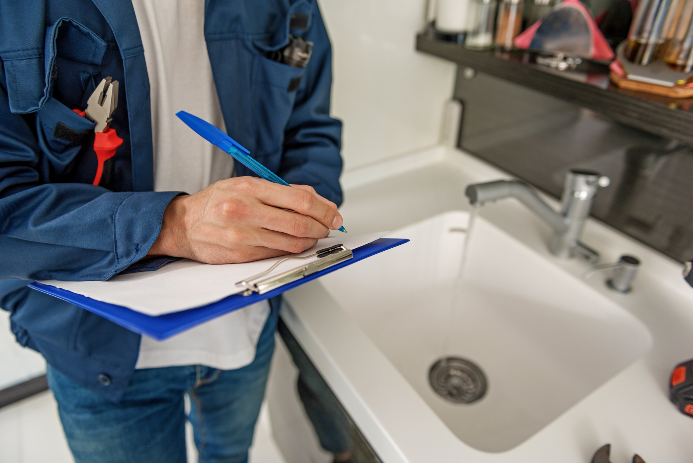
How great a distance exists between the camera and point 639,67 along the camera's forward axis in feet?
2.54

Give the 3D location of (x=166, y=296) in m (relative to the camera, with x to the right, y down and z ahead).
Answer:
(-0.17, 0.06, 0.42)

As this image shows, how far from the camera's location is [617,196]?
1015 mm

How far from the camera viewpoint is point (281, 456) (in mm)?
1524

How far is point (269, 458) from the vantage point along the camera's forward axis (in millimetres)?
1518

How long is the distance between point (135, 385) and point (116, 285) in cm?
41

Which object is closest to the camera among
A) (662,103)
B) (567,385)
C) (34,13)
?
(34,13)

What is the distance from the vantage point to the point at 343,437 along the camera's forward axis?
2.78 ft

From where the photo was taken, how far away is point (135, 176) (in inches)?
26.8

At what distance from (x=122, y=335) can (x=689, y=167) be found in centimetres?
110

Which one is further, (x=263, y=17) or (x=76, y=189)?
(x=263, y=17)

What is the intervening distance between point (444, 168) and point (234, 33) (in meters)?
0.84

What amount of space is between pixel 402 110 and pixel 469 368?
0.71 metres

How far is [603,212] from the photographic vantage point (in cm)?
106

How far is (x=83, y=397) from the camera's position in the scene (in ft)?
2.59

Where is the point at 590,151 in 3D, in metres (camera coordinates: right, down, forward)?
(0.56, -0.19, 1.03)

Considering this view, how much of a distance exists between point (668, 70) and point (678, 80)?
3 cm

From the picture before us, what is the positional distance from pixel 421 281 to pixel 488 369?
0.90ft

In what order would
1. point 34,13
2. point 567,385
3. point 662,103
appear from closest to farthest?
1. point 34,13
2. point 662,103
3. point 567,385

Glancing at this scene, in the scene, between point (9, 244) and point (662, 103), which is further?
point (662, 103)

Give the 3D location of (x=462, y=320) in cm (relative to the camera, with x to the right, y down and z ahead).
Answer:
(29, 22, 112)

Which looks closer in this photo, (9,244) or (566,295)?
(9,244)

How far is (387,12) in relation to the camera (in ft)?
3.52
